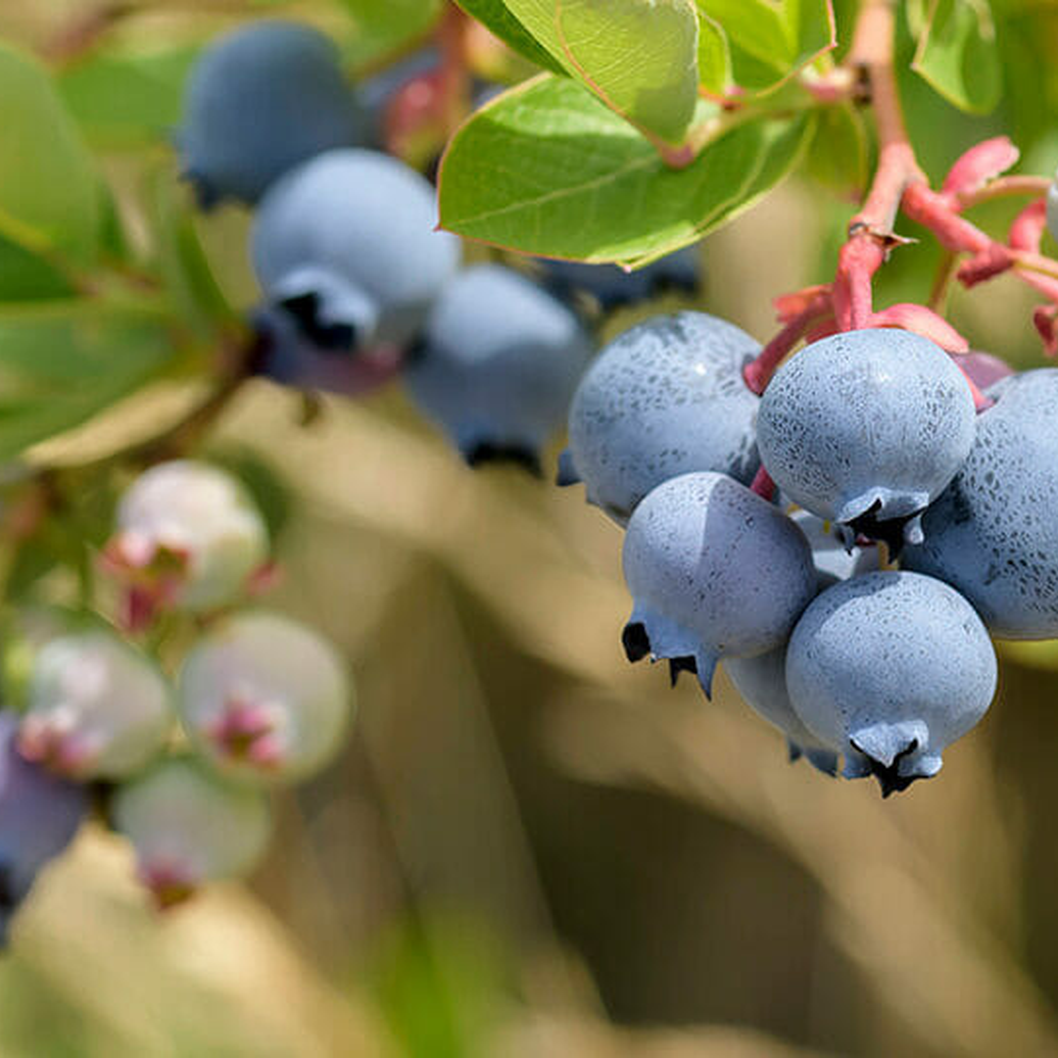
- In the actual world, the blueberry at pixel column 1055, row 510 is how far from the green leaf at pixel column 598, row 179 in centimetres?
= 4.0
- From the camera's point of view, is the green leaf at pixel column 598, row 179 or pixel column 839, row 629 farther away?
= green leaf at pixel column 598, row 179
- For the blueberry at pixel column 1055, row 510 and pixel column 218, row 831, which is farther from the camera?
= pixel column 218, row 831
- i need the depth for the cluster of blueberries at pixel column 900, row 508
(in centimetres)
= 12.1
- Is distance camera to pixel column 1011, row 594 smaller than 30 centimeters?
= yes
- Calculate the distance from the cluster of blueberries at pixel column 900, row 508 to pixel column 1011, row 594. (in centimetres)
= 0.9
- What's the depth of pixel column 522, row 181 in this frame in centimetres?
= 14.1
